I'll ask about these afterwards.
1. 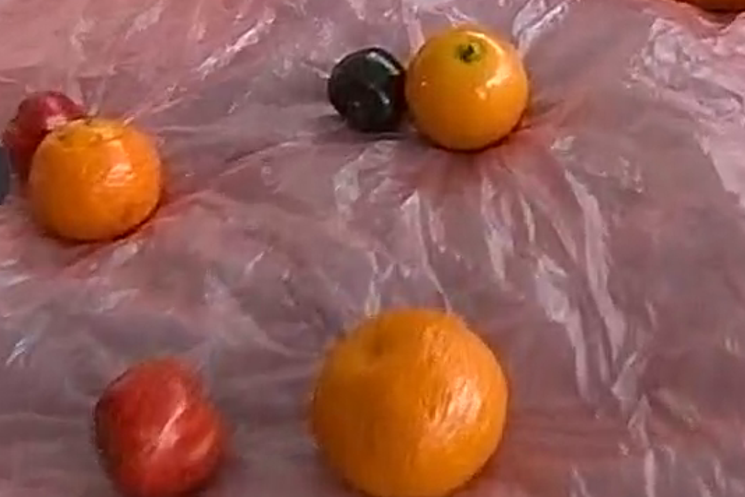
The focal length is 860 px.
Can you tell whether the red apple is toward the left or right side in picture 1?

left

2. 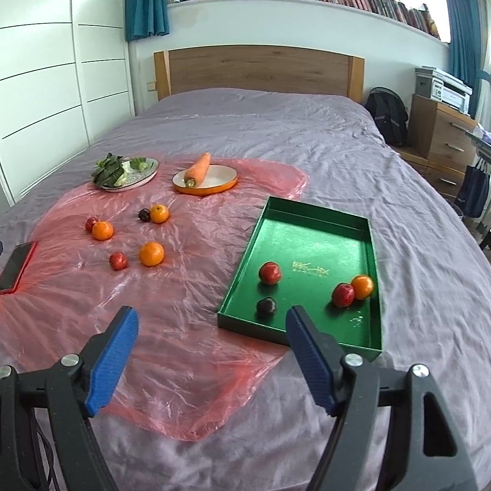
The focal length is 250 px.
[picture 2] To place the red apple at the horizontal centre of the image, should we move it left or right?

left

